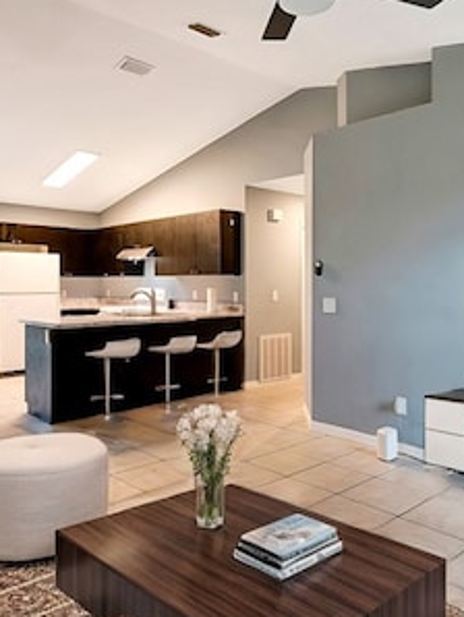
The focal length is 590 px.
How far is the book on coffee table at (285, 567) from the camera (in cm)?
190.4
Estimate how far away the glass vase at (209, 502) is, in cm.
220.3
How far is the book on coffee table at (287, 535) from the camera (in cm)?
196.6
